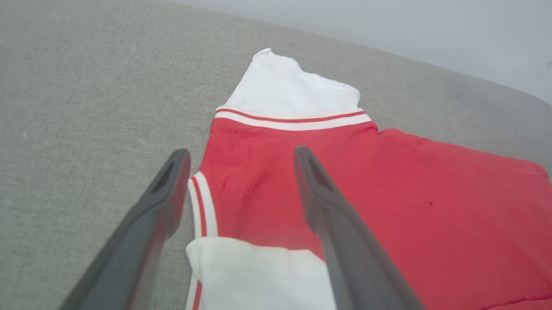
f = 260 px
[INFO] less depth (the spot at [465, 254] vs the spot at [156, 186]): the spot at [156, 186]
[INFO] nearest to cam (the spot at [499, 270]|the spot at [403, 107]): the spot at [499, 270]
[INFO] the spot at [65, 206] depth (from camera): 172 mm
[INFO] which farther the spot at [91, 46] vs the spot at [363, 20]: the spot at [363, 20]
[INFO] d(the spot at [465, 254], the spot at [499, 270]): 41 mm
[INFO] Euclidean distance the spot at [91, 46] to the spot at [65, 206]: 181 mm
